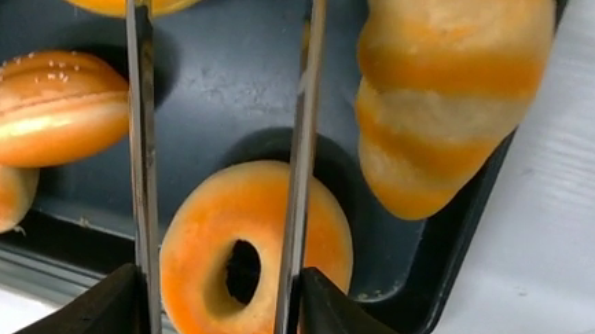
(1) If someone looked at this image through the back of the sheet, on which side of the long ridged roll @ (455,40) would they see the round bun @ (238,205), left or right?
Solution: right
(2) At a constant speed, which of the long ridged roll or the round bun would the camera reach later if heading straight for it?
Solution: the round bun
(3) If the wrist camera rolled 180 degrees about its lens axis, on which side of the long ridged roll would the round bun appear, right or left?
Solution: right
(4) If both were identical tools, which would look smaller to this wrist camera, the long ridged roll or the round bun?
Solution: the round bun
